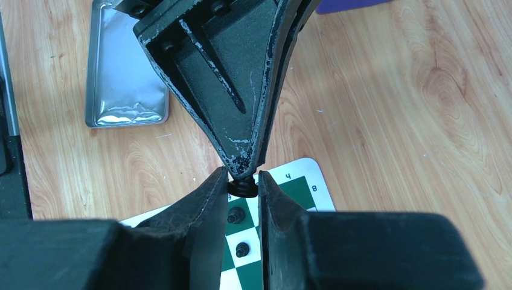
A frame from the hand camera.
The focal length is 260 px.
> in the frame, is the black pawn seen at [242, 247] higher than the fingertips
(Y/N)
N
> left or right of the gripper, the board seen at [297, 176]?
right
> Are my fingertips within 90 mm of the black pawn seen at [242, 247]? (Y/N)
N
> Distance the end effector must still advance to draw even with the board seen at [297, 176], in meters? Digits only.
0.083
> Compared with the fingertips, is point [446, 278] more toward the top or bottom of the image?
bottom
